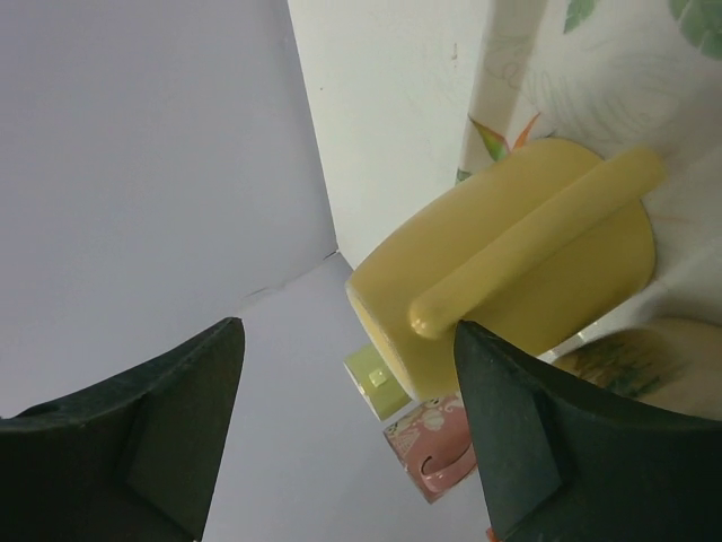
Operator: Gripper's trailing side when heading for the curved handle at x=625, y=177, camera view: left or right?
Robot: left
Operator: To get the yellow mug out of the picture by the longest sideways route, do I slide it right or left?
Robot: left
